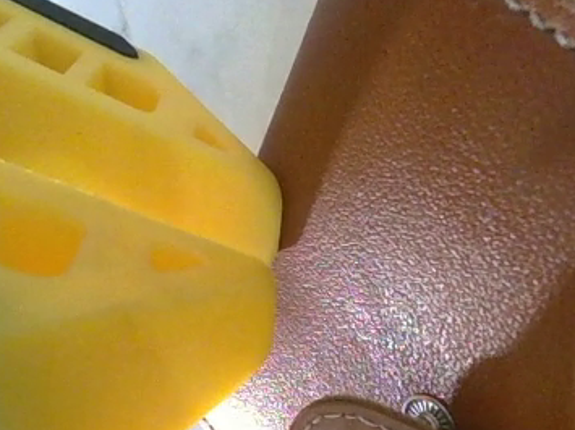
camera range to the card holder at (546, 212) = 2.7 in
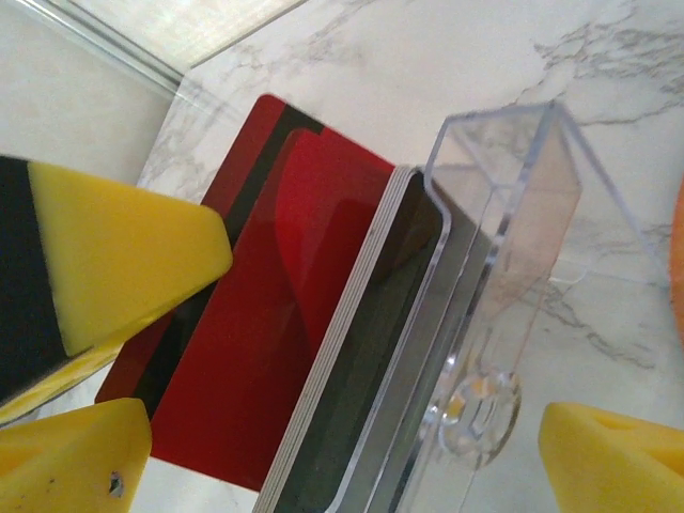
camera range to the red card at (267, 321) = 3.9 in
